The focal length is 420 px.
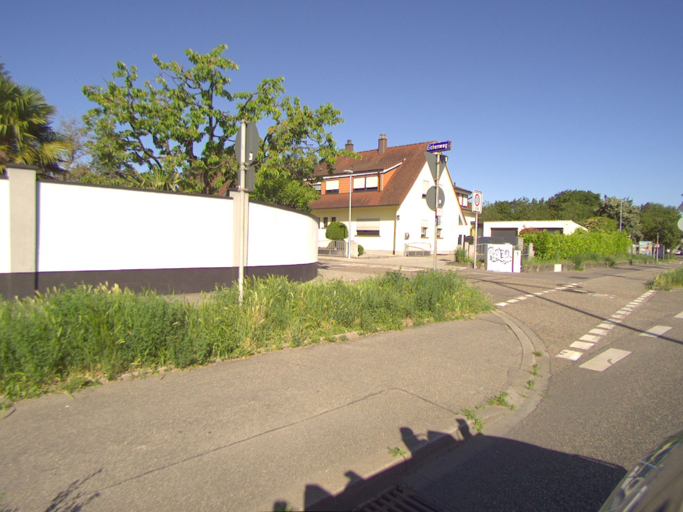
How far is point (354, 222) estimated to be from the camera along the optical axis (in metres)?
29.3

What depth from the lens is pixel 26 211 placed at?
6.42m

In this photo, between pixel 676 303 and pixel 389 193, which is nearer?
pixel 676 303

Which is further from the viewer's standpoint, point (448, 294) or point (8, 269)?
point (448, 294)

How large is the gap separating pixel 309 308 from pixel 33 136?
30.5ft

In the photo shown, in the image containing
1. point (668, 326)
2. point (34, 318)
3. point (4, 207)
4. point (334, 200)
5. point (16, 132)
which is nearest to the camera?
point (34, 318)

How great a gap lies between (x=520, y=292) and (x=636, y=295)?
3.77 meters

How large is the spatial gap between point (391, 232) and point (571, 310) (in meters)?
18.4

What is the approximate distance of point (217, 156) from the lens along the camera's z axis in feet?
38.2

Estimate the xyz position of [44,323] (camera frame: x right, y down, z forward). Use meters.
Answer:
(-2.76, 0.61, 3.76)

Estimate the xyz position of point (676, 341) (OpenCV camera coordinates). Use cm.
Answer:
(520, 128, 699)

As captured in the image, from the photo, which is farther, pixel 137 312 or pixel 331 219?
pixel 331 219

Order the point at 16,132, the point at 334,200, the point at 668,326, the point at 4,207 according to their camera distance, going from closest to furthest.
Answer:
the point at 4,207
the point at 668,326
the point at 16,132
the point at 334,200

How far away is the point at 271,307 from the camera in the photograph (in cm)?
591

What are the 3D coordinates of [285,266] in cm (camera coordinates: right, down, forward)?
(-137, 26, 1035)

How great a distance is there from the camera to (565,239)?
24678 mm

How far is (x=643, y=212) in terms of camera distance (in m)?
79.4

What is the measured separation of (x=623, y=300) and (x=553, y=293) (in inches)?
61.3

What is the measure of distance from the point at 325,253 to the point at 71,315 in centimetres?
2085

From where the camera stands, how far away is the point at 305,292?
6.59 metres

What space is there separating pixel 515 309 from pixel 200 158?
8.02 metres

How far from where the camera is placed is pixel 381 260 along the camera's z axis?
2161cm

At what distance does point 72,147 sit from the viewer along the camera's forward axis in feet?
35.6
